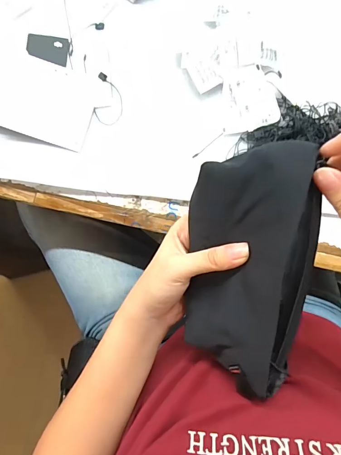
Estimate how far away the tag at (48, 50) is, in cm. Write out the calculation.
Edges: (26, 46), (69, 53)
True size ~ 5.3 cm
Size in pixels = sqrt((69 - 26)**2 + (53 - 46)**2) = 44 px
Focal length ~ 320 px
Distance = focal length * true size / size in pixels = 320 * 5.3 / 44 = 38.5 cm
